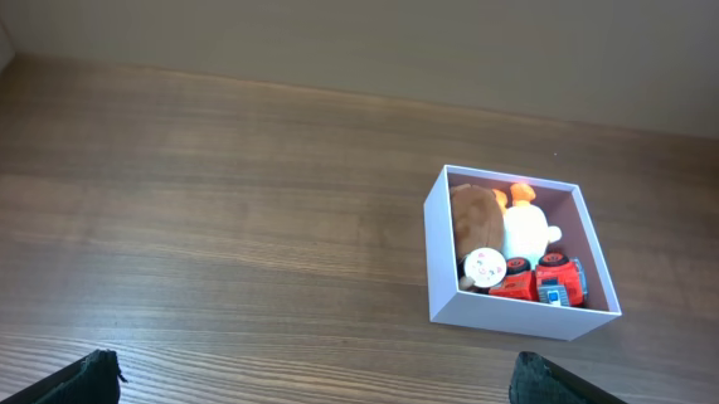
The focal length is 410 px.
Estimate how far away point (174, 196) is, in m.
0.59
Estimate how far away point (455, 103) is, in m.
0.77
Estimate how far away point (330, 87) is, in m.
0.76
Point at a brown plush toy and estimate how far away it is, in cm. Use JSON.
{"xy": [477, 220], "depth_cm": 50.8}
